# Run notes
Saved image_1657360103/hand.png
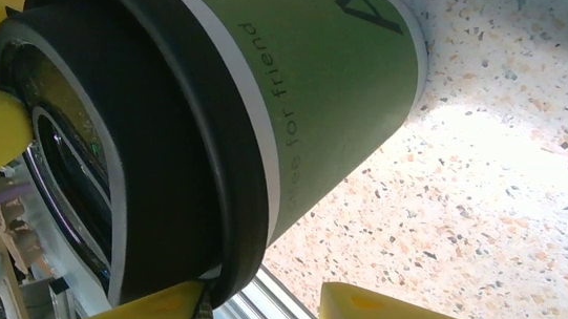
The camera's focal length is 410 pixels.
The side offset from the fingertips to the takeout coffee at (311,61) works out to 1.0 cm right.
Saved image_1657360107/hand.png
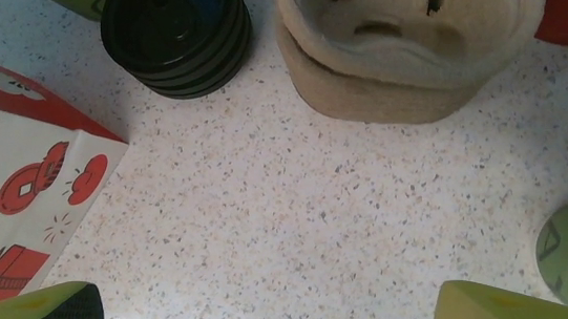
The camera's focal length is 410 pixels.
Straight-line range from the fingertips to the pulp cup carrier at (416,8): 16.5 cm.
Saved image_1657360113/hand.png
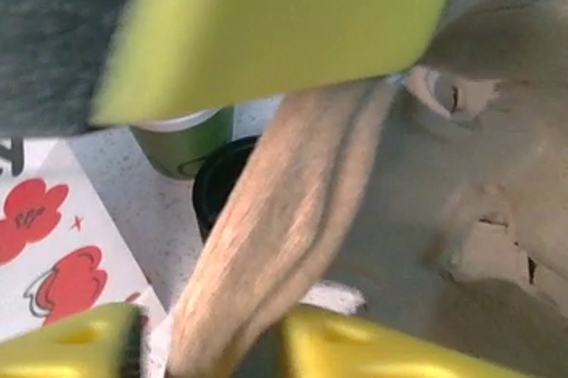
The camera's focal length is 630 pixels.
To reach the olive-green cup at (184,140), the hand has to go left.
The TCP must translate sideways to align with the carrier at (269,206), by 0.6 cm right.
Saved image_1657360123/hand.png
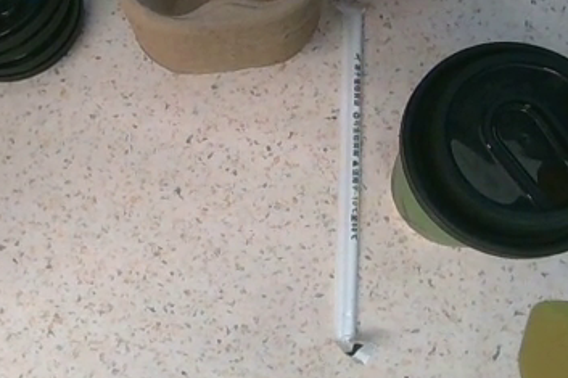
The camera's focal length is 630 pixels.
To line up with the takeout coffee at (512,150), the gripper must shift right.
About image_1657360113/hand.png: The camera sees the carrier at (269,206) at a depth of 6.9 cm.
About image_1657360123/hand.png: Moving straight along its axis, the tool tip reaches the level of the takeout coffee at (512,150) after 14.2 cm.
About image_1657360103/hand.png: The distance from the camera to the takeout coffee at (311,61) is 9.4 cm.
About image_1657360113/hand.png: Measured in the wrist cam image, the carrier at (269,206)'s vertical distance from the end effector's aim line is 3.1 cm up.
